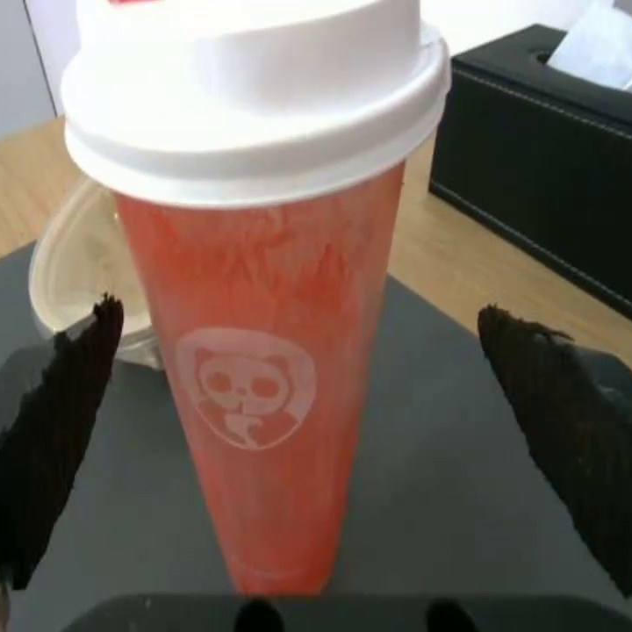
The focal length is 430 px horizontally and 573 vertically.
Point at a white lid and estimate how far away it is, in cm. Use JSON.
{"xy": [207, 104], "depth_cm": 6.7}
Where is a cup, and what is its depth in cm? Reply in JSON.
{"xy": [251, 128], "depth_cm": 6.7}
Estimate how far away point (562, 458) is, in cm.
9.2
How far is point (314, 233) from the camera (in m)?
0.08
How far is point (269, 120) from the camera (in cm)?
6.8
